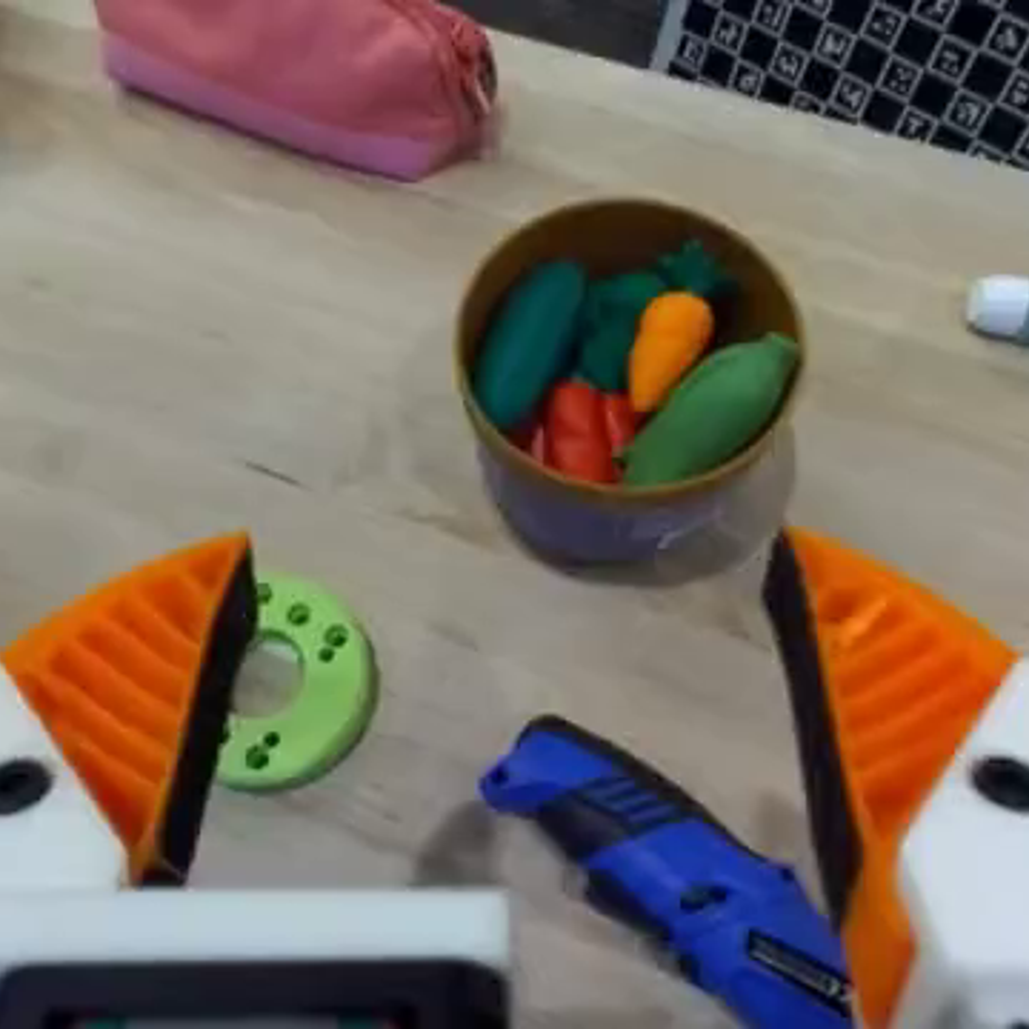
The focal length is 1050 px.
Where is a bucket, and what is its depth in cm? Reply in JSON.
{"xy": [593, 524], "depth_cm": 40.9}
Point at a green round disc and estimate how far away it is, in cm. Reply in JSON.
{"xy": [287, 744], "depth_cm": 41.9}
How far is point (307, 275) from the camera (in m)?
0.550
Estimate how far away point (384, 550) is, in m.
0.478
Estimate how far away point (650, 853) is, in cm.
38.3
